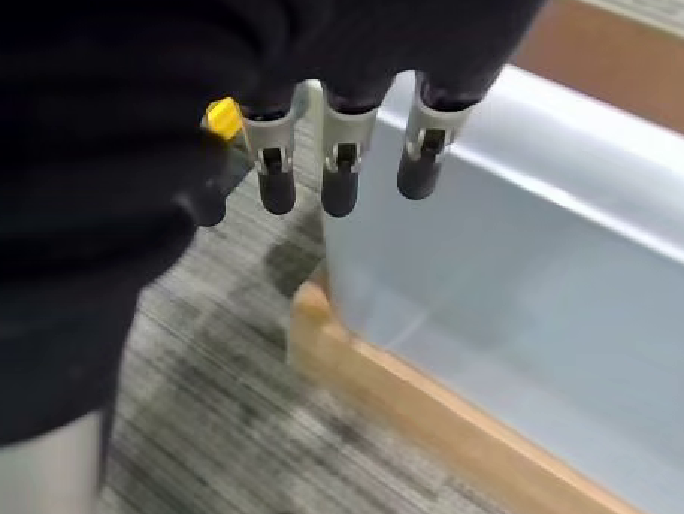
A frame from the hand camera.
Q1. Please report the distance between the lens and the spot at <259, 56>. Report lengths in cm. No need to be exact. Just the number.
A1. 7

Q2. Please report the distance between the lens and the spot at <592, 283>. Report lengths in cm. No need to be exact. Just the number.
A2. 22

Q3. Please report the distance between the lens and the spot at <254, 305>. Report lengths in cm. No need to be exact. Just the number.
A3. 63

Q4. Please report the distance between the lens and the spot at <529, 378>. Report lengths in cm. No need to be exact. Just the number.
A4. 32

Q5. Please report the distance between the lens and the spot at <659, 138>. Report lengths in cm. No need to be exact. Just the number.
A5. 17

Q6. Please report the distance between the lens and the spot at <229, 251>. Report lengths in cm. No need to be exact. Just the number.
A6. 65

